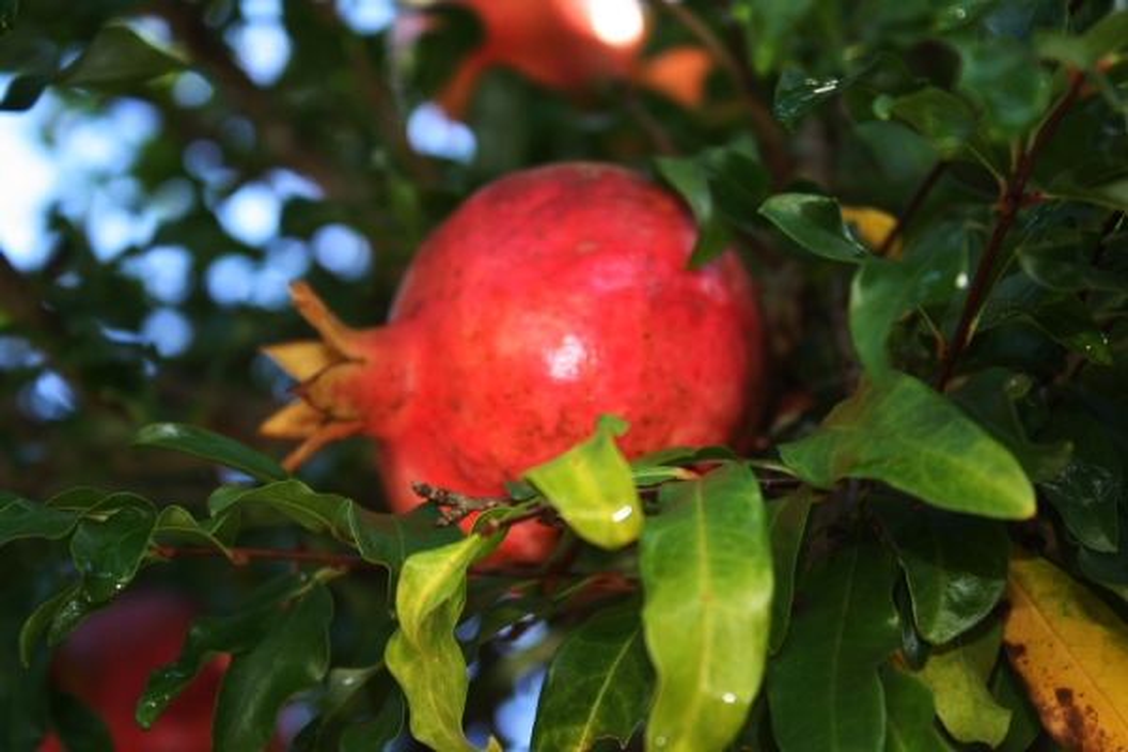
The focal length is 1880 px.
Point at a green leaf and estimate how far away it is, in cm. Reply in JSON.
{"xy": [914, 450], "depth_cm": 33.7}
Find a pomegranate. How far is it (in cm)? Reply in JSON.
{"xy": [536, 343], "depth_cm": 44.1}
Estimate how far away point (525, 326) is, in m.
0.44
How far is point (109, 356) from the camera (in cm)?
56.9
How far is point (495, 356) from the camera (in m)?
0.45
